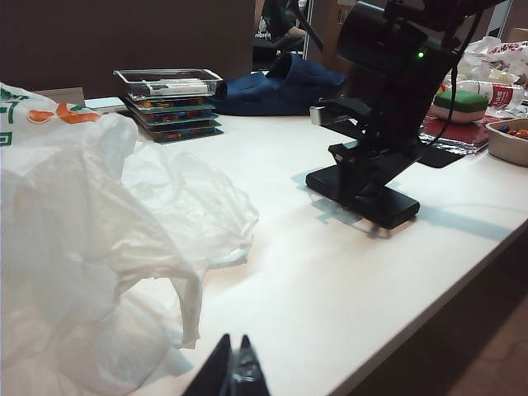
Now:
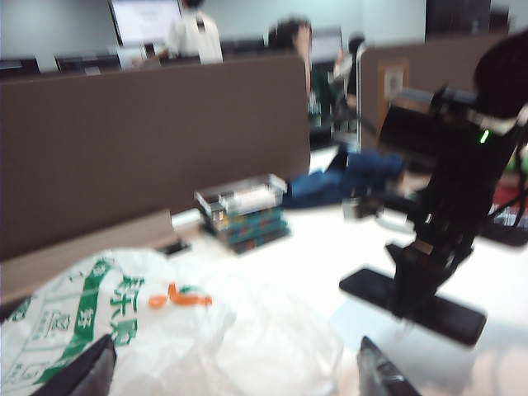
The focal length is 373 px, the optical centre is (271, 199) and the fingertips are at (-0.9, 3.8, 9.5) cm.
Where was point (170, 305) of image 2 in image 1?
[56, 121]
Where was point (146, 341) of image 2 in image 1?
[19, 149]
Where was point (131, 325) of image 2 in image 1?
[4, 138]
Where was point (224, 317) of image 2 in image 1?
[120, 122]
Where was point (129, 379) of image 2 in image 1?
out of view
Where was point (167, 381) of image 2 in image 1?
[37, 179]
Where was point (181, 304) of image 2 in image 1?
[70, 121]
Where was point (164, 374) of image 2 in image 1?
[34, 172]
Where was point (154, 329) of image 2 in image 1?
[33, 143]
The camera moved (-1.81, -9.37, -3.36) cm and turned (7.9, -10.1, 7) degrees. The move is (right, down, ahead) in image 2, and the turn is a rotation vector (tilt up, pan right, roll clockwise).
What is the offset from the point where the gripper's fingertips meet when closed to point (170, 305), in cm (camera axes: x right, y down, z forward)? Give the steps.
Match in image 1: (56, 121)
Lens distortion: small
Corrected for the turn = (56, 121) rotated by (-7.9, 10.1, -7) degrees = (134, 198)
Disparity in y = 198 − 305 = -107 px
Pixels from centre = 198 − 199 = -1 px
Depth = (focal length × move down − pixels from centre × move ahead) / disparity = (373 × (-9.37) − (-1) × (-3.36)) / (-107) = (-3495.01 − 3.36) / (-107) = -3498.37 / (-107) = 32.7 cm
Right of the camera = (x − centre x) × depth / focal length = (170 − 271) × 32.7 / 373 = -8.9 cm
Down from the camera = (y − centre y) × depth / focal length = (305 − 199) × 32.7 / 373 = 9.3 cm
Offset = (right, down, depth) − fingertips = (-8.9, 9.3, 32.7) − (-0.9, 3.8, 9.5) = (-8.0, 5.5, 23.2) cm
Is that point where the fingertips would close? no
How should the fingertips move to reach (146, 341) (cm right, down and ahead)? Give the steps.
Match in image 1: (19, 149)
Lens distortion: small
Corrected for the turn = (19, 149) rotated by (-7.9, 10.1, -7) degrees = (105, 227)
Disparity in y = 227 − 341 = -114 px
Pixels from centre = 227 − 199 = 28 px
Depth = (focal length × move down − pixels from centre × move ahead) / disparity = (373 × (-9.37) − 28 × (-3.36)) / (-114) = (-3495.01 − (-94.08)) / (-114) = -3400.93 / (-114) = 29.8 cm
Right of the camera = (x − centre x) × depth / focal length = (146 − 271) × 29.8 / 373 = -10.0 cm
Down from the camera = (y − centre y) × depth / focal length = (341 − 199) × 29.8 / 373 = 11.3 cm
Offset = (right, down, depth) − fingertips = (-10.0, 11.3, 29.8) − (-0.9, 3.8, 9.5) = (-9.1, 7.5, 20.3) cm
Is that point where the fingertips would close? no
